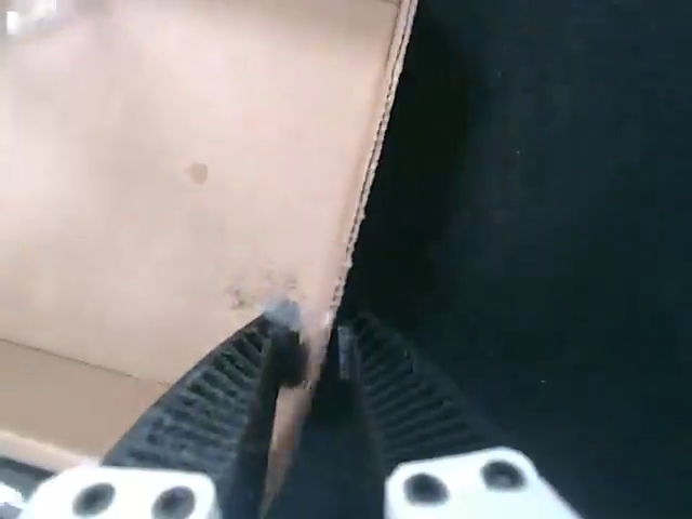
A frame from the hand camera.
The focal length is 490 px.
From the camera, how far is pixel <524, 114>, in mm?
around 162 mm
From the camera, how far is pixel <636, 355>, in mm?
around 158 mm
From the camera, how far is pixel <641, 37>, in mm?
around 162 mm
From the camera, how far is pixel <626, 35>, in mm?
around 162 mm
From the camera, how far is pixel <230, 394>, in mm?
around 101 mm
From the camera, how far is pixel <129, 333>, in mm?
around 161 mm
